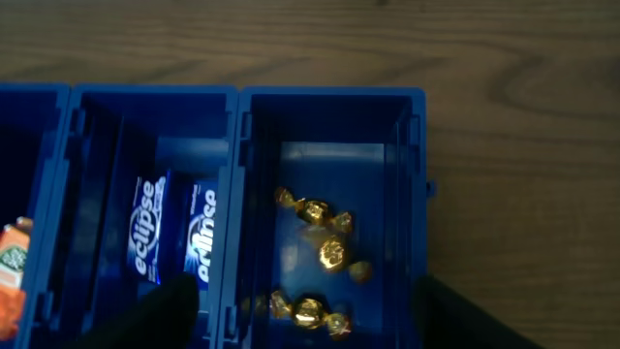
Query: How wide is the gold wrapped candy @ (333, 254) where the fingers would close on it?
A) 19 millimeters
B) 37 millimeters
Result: A
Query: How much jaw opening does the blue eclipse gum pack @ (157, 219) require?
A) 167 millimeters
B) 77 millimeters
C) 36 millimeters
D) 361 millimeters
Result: C
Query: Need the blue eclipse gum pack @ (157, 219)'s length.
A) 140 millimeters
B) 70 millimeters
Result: B
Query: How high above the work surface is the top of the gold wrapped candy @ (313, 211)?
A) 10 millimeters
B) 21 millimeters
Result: B
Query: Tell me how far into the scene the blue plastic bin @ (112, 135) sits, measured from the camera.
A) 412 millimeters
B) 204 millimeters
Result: B
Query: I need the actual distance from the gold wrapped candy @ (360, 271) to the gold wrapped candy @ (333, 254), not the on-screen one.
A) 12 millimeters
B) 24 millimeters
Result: B
